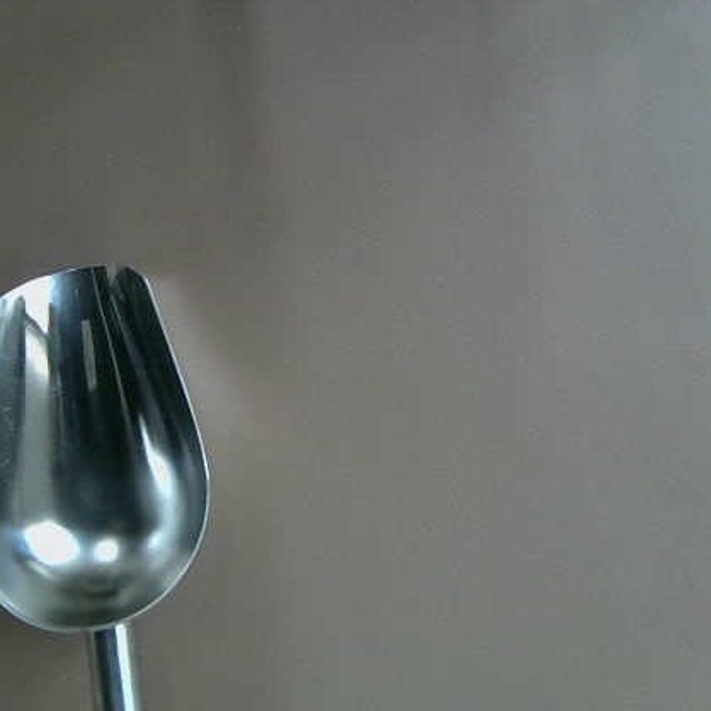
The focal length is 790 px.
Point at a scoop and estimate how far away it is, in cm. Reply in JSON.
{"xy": [84, 472], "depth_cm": 32.0}
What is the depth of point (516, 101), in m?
0.345
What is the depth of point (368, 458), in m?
0.342
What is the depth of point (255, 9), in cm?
35.0
